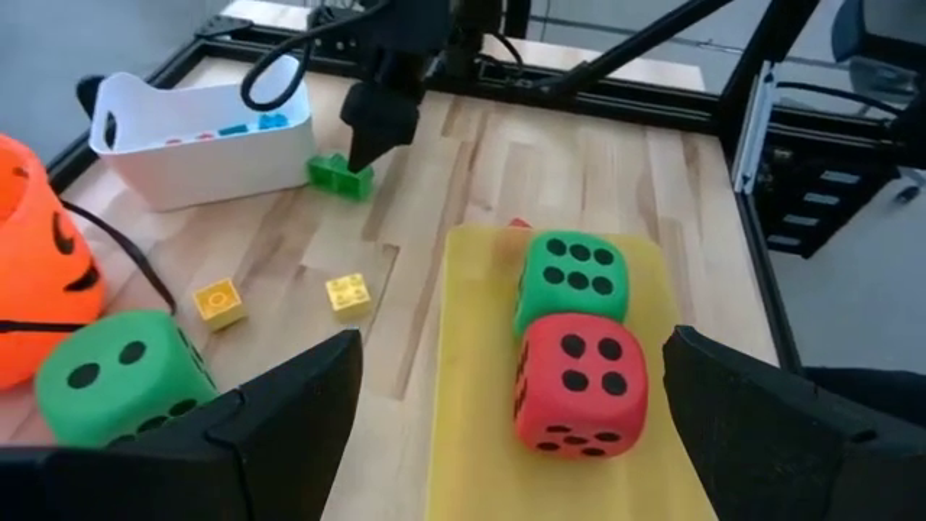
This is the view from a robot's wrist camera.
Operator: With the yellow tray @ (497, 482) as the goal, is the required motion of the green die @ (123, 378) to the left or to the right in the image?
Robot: right
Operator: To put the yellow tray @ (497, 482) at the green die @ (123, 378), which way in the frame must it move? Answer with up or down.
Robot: up
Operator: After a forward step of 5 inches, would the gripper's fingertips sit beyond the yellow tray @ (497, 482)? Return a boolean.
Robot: false
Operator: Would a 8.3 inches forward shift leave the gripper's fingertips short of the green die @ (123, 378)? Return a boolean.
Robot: false
